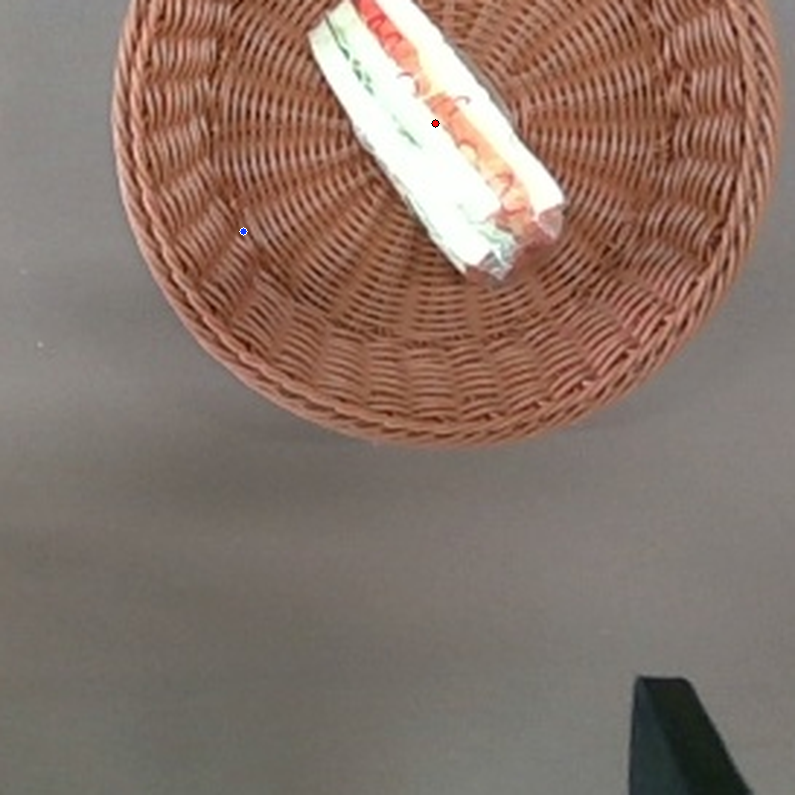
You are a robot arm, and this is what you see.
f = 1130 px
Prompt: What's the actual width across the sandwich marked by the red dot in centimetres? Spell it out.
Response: Five centimetres

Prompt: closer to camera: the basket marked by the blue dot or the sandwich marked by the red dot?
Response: The sandwich

